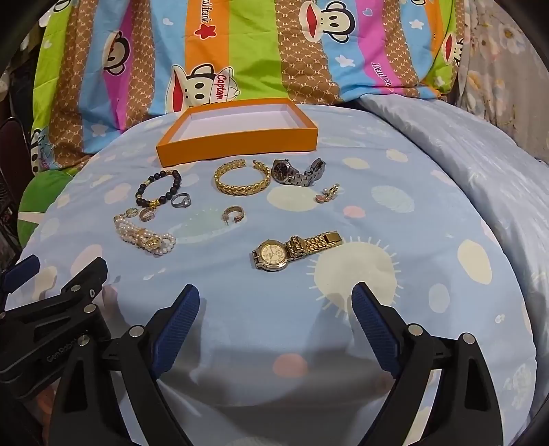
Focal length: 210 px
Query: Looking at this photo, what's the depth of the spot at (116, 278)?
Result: 136 millimetres
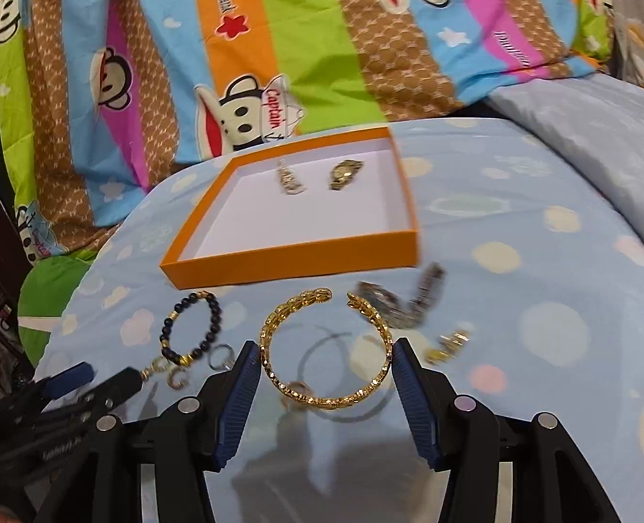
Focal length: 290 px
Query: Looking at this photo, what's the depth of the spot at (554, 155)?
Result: 263 millimetres
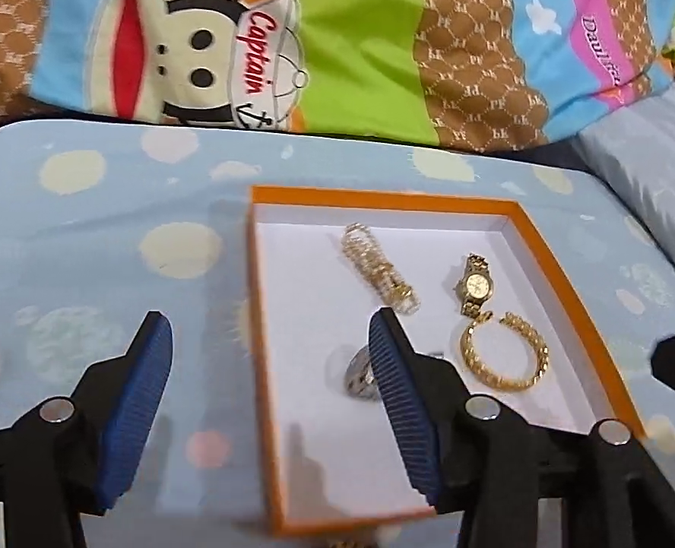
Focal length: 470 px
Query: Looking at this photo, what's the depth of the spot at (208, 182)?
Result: 322 millimetres
